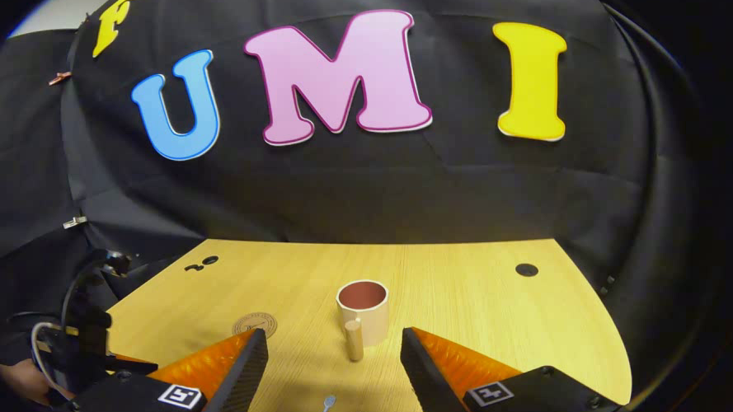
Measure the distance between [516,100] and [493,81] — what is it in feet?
0.22

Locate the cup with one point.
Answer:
(363, 310)

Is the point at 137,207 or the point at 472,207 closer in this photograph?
the point at 472,207

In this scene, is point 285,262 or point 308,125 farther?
point 285,262

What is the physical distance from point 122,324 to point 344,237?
656mm

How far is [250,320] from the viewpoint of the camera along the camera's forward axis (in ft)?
1.42

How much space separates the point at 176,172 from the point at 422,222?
707 millimetres

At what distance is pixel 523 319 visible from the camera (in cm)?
36.0

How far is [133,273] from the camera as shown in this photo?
699mm

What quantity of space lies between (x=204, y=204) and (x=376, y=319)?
659 millimetres

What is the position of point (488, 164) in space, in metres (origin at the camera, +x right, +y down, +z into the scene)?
(0.273, -0.105, 0.539)

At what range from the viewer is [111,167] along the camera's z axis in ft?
1.98

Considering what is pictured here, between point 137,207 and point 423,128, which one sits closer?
point 423,128

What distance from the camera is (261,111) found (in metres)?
0.51

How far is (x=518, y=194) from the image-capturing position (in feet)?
1.85

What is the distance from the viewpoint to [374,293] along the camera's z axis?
0.39m

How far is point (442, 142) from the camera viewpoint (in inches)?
20.80

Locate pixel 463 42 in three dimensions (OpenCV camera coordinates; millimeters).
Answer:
(211, -372, 414)
